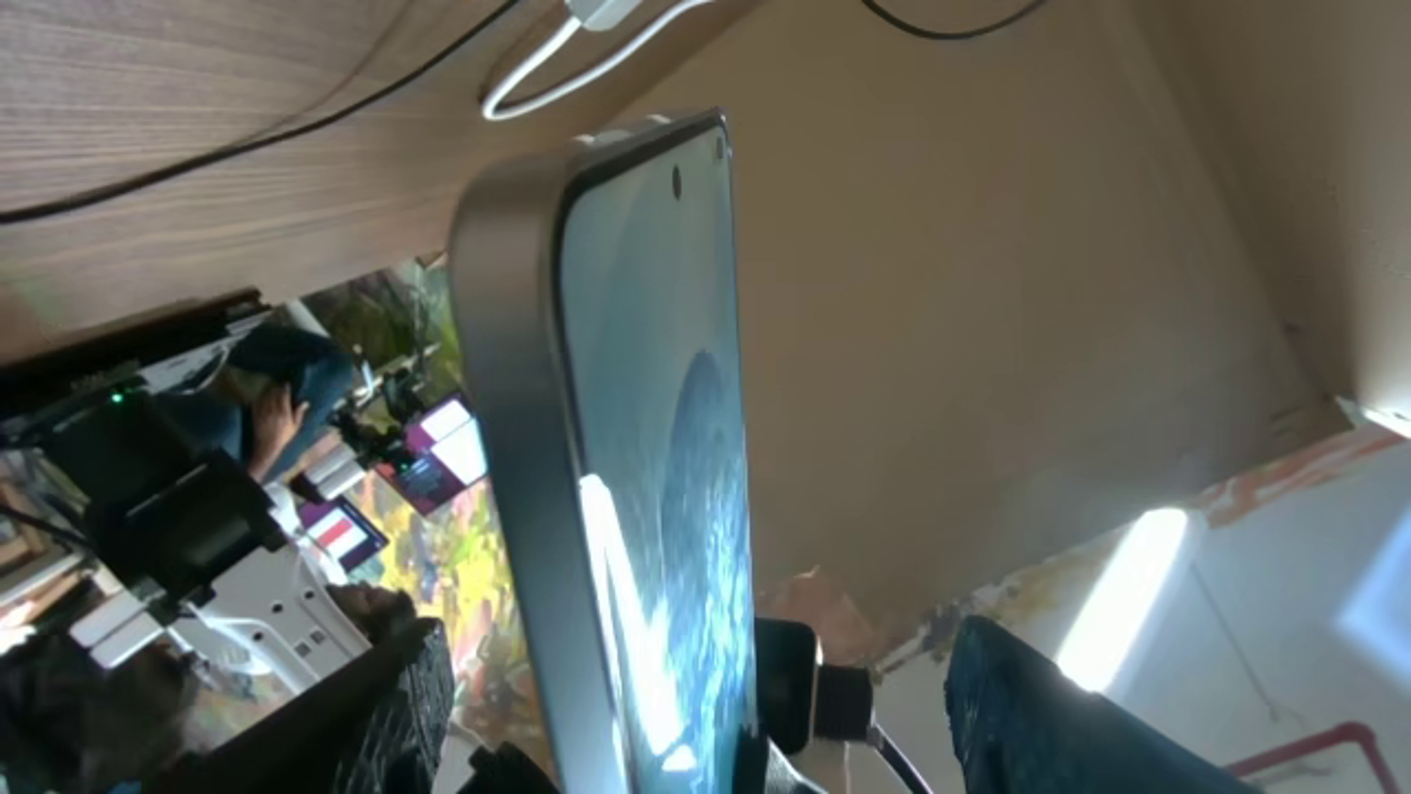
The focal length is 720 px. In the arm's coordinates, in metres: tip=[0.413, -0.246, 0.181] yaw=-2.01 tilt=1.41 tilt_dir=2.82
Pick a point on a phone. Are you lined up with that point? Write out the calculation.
Phone: pixel (596, 223)
Going straight down, the gripper lands at: (700, 652)
Gap right in the picture ~ 0.027 m (measured in the arm's xy plane; from this camera angle, the point appears left of the landing spot)
Gap up in the picture ~ 0.029 m
Picture right, in the arm's axes = (cos(yaw), sin(yaw)) = (cos(-2.01), sin(-2.01)) = (-0.425, -0.905)
Picture up, in the arm's axes = (-sin(yaw), cos(yaw)) = (0.905, -0.425)
Move = gap right * picture right + gap up * picture up = 0.027 * (-0.425, -0.905) + 0.029 * (0.905, -0.425) = (0.015, -0.037) m
New position = tip + move = (0.413, -0.246) + (0.015, -0.037) = (0.428, -0.283) m
Distance to move = sqrt(0.015**2 + (-0.037)**2) = 0.040 m
Lined up (within 0.02 m)? 0.040 >= 0.02, so no
